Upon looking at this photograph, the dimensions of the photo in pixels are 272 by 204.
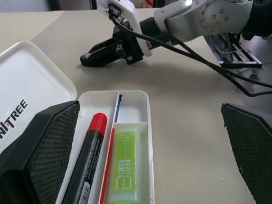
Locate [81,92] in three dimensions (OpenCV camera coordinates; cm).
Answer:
(-7.4, -1.3, 28.6)

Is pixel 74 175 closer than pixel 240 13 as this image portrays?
Yes

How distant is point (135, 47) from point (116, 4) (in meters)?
0.069

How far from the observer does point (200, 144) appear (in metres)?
0.206

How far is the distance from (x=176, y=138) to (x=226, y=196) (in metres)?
0.070

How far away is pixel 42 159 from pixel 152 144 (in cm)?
15.1

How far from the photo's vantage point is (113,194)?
16.3 centimetres

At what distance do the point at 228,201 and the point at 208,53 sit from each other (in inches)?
10.62

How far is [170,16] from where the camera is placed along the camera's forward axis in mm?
285

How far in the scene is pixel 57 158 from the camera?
0.075 metres

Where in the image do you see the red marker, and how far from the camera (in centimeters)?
(85, 171), 17.3 centimeters

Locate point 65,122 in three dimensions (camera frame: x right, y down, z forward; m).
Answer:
(-0.028, 0.008, 0.084)

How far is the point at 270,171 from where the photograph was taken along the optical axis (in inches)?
2.63

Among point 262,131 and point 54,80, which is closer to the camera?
point 262,131

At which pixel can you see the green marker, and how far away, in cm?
(124, 182), 17.1 cm

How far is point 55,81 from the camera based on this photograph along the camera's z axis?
0.243 m

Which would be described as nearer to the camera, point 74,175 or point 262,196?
point 262,196

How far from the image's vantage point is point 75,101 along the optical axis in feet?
0.334

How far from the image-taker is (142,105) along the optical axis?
25.2cm
